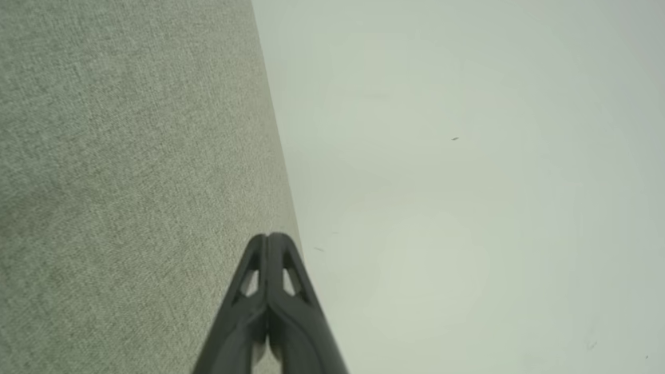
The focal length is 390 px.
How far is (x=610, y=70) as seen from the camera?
41.5cm

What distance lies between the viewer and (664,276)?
455 mm

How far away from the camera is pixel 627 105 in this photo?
420mm

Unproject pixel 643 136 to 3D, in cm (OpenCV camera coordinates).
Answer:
(29.7, -4.8, 42.5)

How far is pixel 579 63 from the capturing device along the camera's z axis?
0.42 meters

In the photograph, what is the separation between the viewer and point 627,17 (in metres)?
0.40

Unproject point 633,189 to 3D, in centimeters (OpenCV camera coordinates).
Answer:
(29.8, 0.4, 43.8)

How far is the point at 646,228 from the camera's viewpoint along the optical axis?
1.455 ft

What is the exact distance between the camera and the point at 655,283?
459 mm

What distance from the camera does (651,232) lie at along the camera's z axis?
44.4 centimetres

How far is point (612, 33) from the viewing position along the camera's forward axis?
16.02 inches
